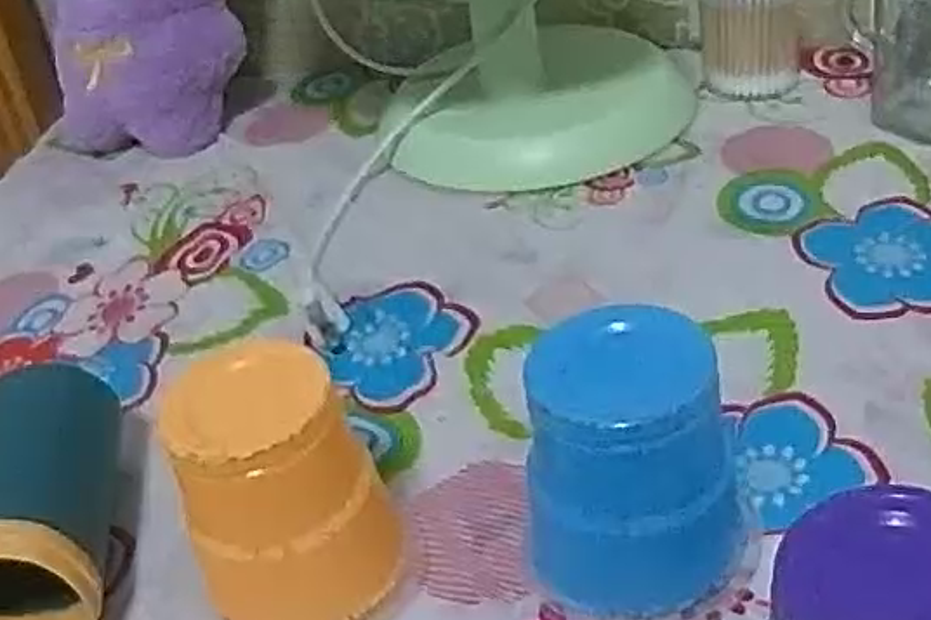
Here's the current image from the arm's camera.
Question: Looking at the picture, what's the actual width of the blue cup at column 633, row 445 (m)?
Answer: around 0.06 metres

Question: how long is the thing, the blue cup at column 633, row 445
I need it in m.
Answer: around 0.09 metres

